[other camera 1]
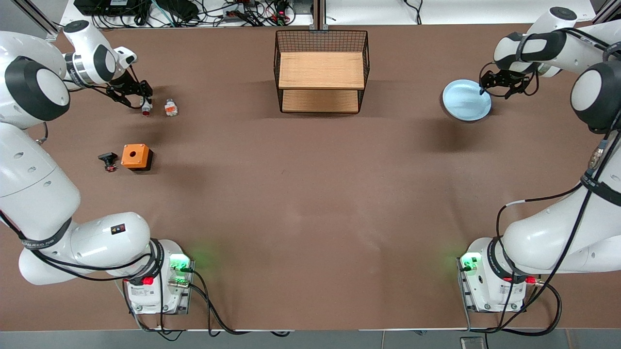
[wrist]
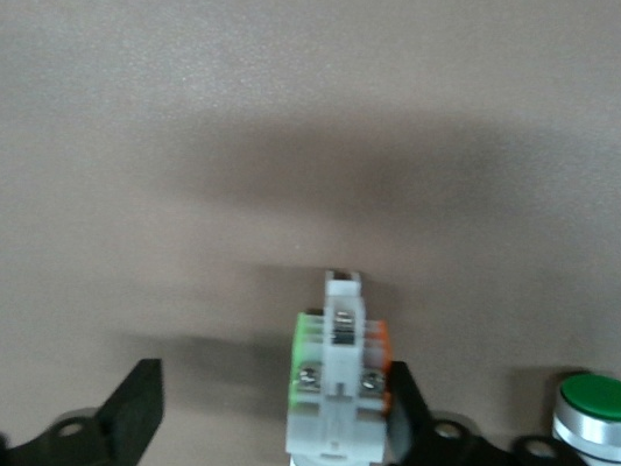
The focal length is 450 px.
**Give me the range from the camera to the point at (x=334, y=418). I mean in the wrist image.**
140 millimeters

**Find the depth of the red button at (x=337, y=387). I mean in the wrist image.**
139 millimeters

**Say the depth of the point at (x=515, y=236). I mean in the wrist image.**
160 millimeters

